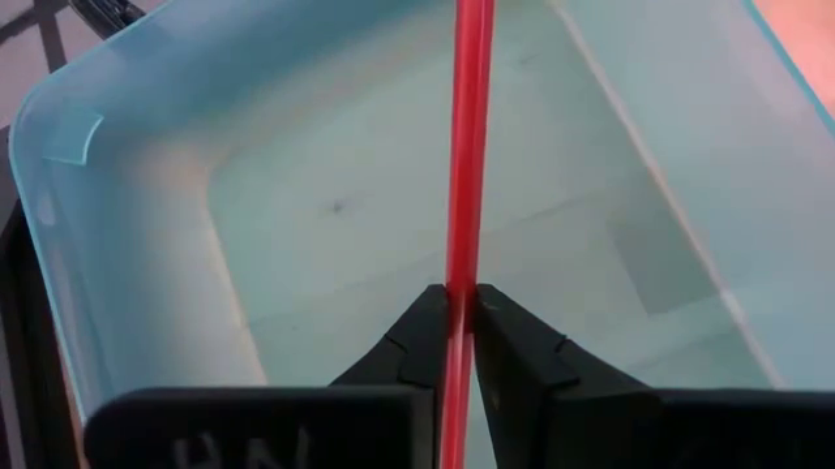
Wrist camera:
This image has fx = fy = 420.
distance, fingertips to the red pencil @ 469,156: 4.0 cm
